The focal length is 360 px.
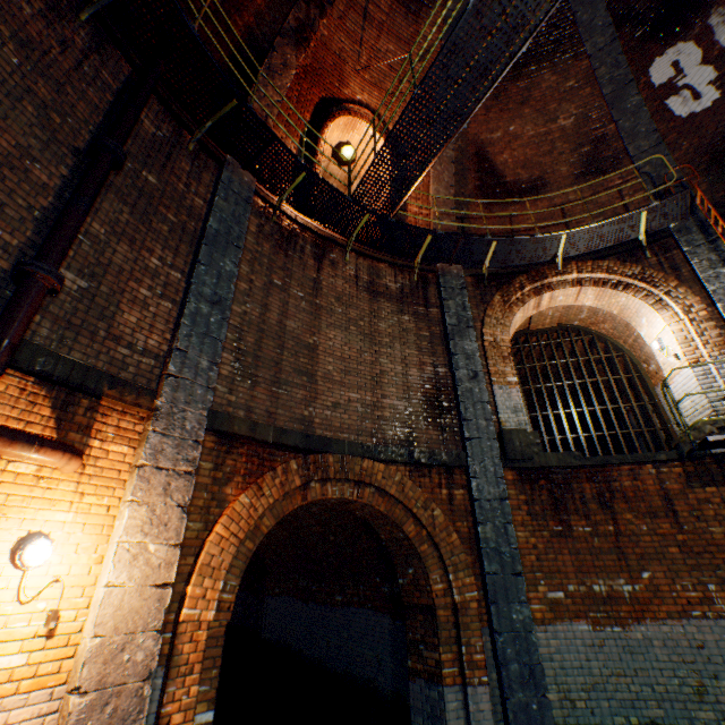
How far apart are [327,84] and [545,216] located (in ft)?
22.2

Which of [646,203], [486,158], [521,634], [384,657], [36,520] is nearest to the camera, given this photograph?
[36,520]

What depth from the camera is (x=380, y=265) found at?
9.01m

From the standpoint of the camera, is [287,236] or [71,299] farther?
[287,236]

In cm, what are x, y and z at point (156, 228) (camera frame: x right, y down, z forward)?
(-298, -195, 526)

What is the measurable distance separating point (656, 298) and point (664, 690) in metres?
7.19

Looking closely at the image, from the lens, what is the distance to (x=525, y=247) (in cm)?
897

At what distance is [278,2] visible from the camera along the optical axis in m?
8.14

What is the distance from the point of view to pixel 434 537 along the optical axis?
613 cm

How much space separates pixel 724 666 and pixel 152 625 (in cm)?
791

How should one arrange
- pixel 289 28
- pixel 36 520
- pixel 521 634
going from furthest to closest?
pixel 289 28 > pixel 521 634 > pixel 36 520

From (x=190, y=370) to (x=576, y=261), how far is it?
924 centimetres

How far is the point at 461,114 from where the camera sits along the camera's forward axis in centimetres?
655

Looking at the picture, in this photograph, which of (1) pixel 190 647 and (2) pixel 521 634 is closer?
(1) pixel 190 647

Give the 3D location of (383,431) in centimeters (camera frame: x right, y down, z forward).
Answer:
(40, 130, 688)

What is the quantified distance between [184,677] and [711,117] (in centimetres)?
1435

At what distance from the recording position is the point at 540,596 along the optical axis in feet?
20.0

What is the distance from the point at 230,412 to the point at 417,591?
434 centimetres

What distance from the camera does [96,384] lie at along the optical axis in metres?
3.93

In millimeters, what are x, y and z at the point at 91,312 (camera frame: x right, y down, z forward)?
(-3117, -579, 4164)

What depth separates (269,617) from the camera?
44.0 ft

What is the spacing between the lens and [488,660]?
556 cm

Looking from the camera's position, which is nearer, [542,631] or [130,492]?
[130,492]
